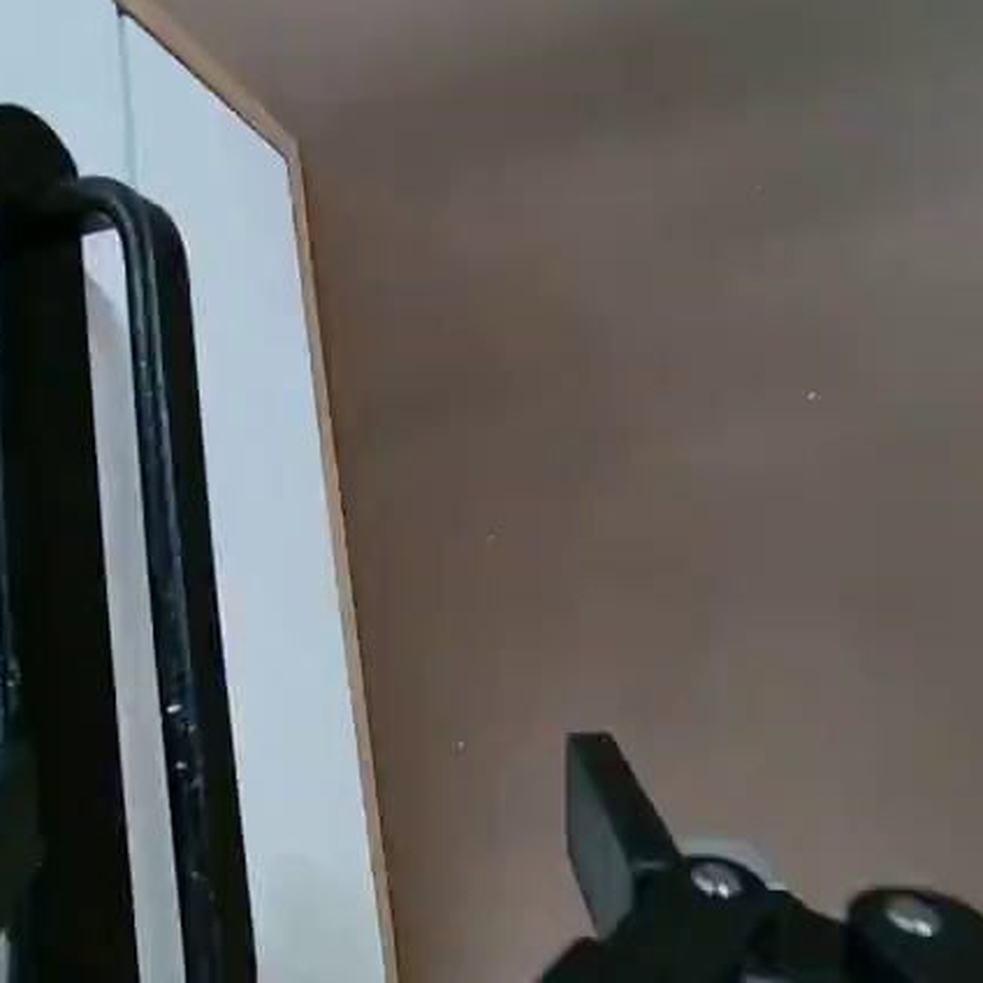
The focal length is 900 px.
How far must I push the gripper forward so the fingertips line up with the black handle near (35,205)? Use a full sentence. Moving straight along its axis, the tool tip reaches the level of the black handle near (35,205) after 3.5 centimetres.
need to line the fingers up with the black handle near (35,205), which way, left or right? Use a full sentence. Compared with the jaws, the black handle near (35,205) is off to the left.
